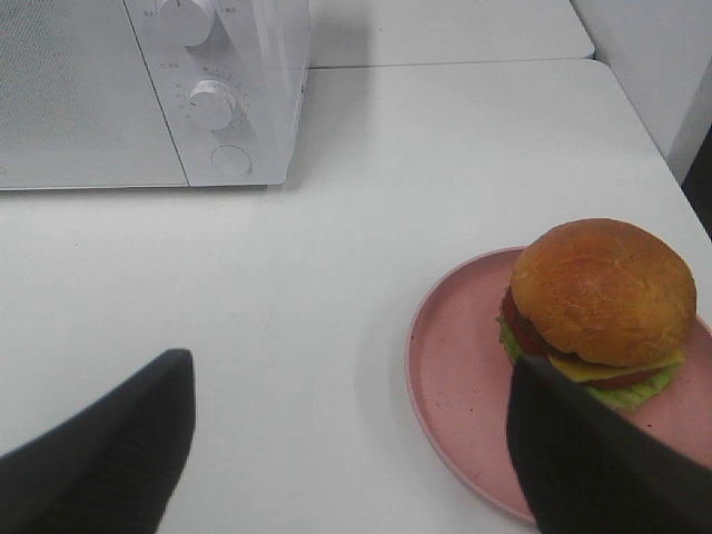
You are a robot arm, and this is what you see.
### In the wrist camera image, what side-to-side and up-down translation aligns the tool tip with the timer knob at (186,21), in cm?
11.2 to the left and 7.9 up

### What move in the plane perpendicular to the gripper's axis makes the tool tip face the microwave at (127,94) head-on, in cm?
17.7 to the left and 2.6 up

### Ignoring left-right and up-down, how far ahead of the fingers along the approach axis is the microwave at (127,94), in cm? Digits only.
36.8

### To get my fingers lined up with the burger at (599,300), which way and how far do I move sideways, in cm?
14.1 to the right

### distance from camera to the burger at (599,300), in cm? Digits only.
31.7

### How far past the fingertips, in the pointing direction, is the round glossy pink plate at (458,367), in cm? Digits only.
22.9

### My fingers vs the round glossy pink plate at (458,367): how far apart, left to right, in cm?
7.5 to the right

